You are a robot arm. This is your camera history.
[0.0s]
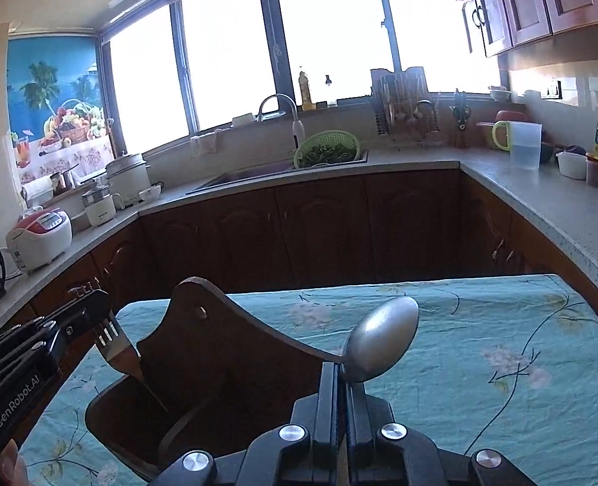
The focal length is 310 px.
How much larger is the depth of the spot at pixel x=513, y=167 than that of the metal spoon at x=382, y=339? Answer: ~71.3 cm
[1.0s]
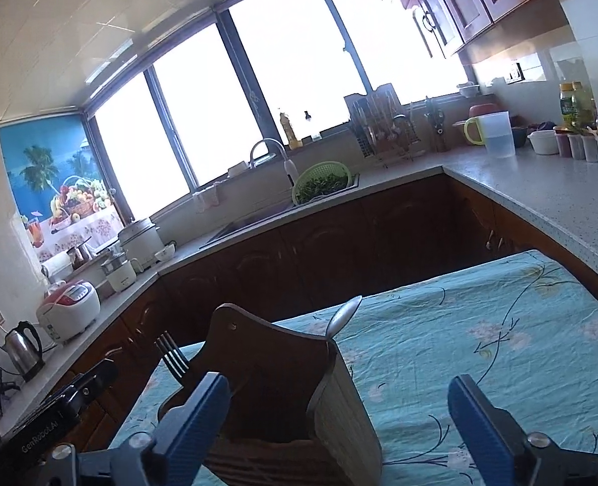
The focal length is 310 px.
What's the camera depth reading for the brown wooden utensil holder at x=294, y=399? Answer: ~20.4 cm
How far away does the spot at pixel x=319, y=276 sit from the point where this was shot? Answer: ~133.2 cm
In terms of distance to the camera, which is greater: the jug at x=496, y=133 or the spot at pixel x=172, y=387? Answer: The jug at x=496, y=133
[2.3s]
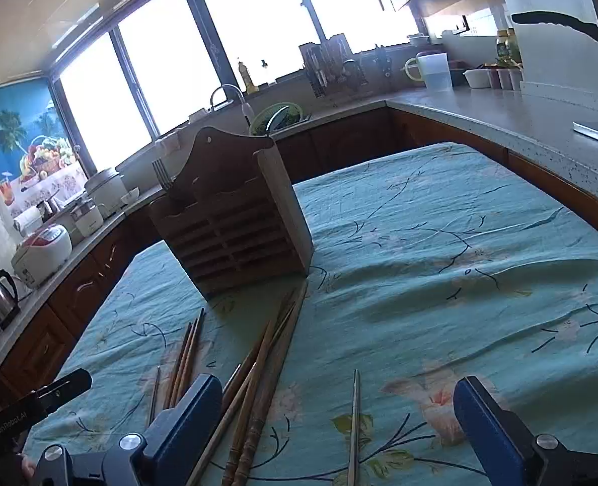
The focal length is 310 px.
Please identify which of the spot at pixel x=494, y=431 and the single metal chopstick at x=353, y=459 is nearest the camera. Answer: The spot at pixel x=494, y=431
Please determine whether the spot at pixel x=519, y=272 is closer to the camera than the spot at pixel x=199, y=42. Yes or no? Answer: Yes
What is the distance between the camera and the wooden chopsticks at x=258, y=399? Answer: ~20.3 cm
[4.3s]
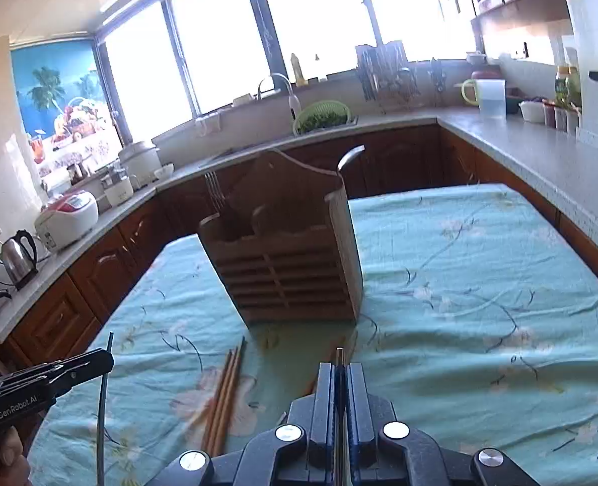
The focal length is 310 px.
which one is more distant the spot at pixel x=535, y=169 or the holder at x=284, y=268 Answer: The spot at pixel x=535, y=169
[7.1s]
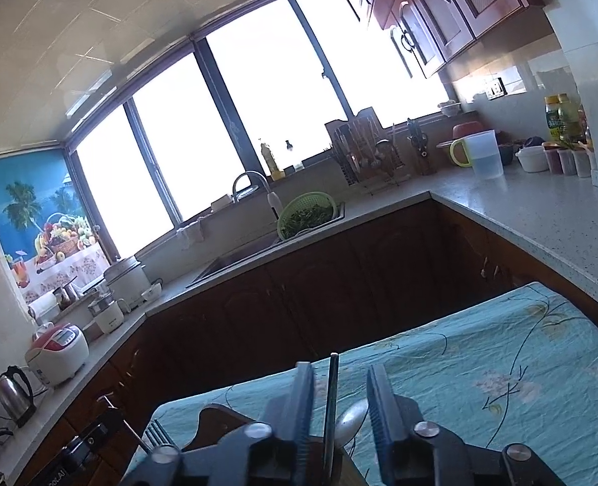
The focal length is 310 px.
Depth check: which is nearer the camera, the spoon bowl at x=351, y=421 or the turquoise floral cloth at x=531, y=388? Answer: The spoon bowl
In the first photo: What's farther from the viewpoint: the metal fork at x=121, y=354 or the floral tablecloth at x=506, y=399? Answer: The floral tablecloth
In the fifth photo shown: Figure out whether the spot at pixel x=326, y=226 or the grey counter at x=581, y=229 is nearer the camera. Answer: The grey counter at x=581, y=229
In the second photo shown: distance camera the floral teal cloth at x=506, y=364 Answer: ~25.1 cm
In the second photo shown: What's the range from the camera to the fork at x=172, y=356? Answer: ~23.9 cm
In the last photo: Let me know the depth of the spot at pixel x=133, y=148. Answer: ~194.7 cm
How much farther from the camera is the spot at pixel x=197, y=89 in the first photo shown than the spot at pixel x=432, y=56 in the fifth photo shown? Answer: 75.2 cm
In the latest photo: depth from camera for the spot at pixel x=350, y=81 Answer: ~167.2 cm
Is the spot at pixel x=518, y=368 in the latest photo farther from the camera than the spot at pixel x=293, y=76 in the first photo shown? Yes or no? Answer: No
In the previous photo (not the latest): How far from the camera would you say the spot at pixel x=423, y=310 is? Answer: ~29.9 cm
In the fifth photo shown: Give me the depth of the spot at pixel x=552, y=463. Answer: ~14.4 cm
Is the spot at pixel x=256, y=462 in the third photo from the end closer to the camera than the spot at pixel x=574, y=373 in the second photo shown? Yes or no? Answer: Yes
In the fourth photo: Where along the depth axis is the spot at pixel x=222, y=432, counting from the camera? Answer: ~23.4 cm
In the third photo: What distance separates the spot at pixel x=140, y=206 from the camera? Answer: ~148.3 cm
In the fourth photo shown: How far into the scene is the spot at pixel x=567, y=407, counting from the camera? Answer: ~14.6 cm
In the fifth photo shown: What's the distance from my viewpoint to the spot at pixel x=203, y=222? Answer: ~182.5 cm
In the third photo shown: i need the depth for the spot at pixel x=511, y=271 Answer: ~20.7 cm
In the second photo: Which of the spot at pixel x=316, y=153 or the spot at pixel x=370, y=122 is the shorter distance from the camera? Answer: The spot at pixel x=370, y=122
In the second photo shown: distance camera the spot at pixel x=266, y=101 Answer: ~181.6 cm
